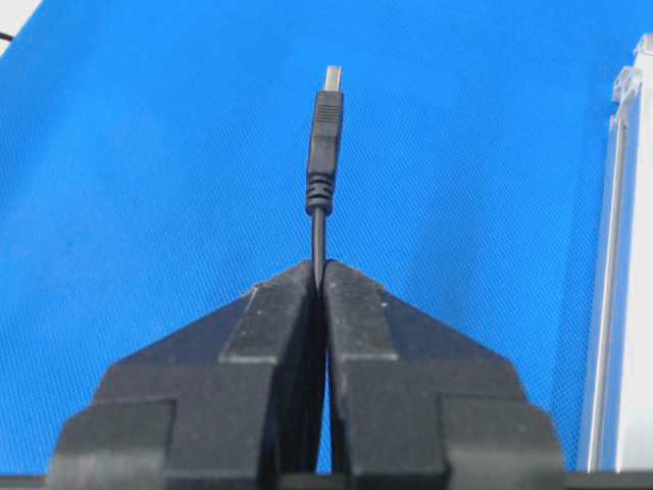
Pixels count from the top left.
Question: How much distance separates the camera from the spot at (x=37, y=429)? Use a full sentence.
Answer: The spot at (x=37, y=429) lies at roughly 20.7 cm from the camera.

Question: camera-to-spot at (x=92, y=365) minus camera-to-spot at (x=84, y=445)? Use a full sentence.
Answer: Taking the spot at (x=84, y=445) as the reference, the spot at (x=92, y=365) is farther away by 15.0 cm.

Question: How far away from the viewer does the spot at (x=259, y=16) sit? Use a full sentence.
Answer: The spot at (x=259, y=16) has a depth from the camera of 28.9 cm.

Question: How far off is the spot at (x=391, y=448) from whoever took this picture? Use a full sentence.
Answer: Along the camera's viewing axis, the spot at (x=391, y=448) is 6.6 cm out.

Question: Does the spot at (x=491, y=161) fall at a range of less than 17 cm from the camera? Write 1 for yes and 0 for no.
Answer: 0

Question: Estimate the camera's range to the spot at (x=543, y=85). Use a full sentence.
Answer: Relative to the camera, the spot at (x=543, y=85) sits at a depth of 27.0 cm.

